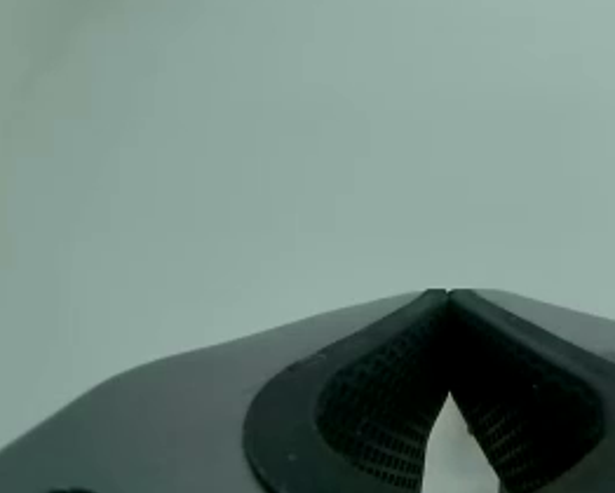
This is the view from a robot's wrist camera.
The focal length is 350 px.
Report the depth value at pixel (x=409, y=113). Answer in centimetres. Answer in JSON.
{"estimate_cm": 44.5}
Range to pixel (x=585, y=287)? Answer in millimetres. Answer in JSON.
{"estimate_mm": 332}
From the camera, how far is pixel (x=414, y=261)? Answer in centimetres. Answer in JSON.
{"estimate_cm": 41.4}
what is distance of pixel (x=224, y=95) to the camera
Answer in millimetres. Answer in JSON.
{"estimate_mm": 563}
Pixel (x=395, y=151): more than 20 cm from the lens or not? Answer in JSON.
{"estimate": true}
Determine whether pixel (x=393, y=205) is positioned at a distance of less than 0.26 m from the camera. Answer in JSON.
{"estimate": false}
